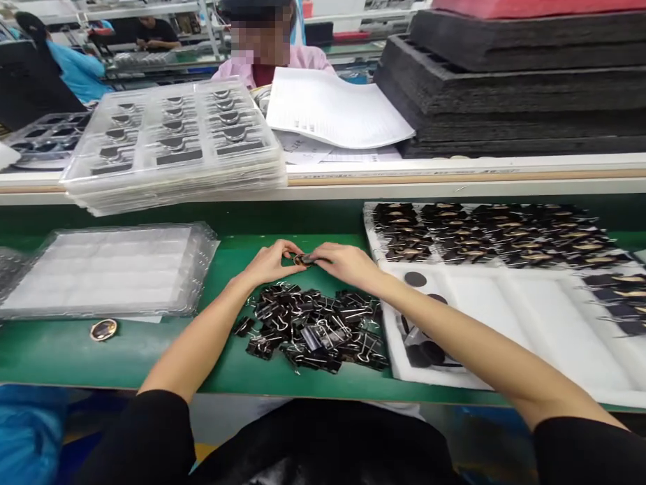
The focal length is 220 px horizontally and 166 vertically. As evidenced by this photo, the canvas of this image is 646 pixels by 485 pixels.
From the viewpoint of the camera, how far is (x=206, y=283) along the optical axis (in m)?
0.425

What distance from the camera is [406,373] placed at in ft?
1.106

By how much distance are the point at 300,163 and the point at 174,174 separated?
0.584ft

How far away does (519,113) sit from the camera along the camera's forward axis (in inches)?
11.81

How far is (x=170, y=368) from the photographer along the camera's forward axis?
257 mm

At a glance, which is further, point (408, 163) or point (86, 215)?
point (86, 215)

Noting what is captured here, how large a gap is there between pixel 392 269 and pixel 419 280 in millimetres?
57

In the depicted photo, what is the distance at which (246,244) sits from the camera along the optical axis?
51.7 cm

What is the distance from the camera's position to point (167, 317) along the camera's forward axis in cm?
36.3

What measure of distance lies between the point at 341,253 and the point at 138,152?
32.2 cm

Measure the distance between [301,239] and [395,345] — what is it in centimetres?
31.7

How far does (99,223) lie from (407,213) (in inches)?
28.07

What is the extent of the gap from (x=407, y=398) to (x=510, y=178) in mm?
441

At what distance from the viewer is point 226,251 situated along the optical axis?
1.624 feet

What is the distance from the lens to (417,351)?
1.212ft

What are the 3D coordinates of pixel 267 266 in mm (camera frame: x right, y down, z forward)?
(-107, 61, 410)

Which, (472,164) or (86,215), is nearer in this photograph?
(472,164)

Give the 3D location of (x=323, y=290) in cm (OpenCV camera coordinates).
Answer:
(-0.2, 12.8, 44.5)

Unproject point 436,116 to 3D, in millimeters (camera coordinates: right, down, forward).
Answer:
(127, -194, 291)

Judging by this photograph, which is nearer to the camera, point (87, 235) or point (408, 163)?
point (408, 163)

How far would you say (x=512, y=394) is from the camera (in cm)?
28.7
